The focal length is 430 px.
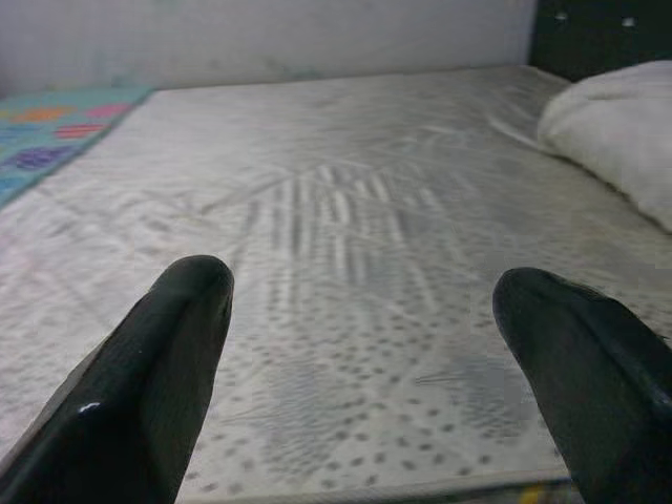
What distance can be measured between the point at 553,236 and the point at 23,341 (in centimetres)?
62.5

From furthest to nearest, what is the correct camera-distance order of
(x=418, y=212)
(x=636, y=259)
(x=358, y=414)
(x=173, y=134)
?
1. (x=173, y=134)
2. (x=418, y=212)
3. (x=636, y=259)
4. (x=358, y=414)

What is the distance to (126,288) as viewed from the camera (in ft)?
1.648

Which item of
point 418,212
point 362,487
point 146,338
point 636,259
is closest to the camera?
point 146,338

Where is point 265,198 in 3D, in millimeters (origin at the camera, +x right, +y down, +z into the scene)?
(-118, -82, 678)

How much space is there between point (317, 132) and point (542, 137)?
458 mm

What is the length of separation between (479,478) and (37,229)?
0.679 m

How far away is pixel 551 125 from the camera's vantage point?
75.5 centimetres

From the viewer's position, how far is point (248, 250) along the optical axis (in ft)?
1.809

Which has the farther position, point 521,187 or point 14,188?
point 14,188

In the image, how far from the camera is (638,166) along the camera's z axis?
56.6 centimetres

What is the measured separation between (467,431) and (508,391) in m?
0.055

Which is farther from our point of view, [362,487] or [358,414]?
[358,414]

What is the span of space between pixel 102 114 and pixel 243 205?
751 mm

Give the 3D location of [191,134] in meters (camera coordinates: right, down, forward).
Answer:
(-0.342, -0.267, 0.983)

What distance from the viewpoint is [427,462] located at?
306 millimetres

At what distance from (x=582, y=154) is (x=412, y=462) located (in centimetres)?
60.2

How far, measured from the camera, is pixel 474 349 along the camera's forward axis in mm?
392

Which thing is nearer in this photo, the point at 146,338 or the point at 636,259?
the point at 146,338

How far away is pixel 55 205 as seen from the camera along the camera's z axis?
27.83 inches

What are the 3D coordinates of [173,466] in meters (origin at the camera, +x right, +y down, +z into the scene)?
(-0.028, 0.037, 0.073)

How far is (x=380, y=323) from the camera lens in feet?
1.396

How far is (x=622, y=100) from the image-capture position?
63.6 cm
